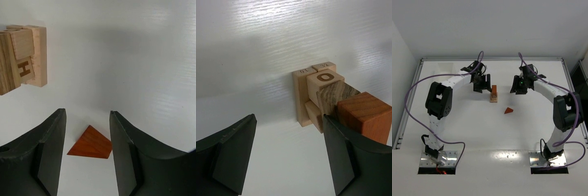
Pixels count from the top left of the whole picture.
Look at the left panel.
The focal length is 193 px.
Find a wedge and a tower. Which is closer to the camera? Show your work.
Wedge: pixel (91, 144), depth ≈ 23.3 cm
Tower: pixel (3, 65), depth ≈ 19.4 cm
Depths: 19.4 < 23.3
Answer: tower
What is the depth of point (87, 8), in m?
0.203
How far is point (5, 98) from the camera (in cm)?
30.4
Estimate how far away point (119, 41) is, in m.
0.202
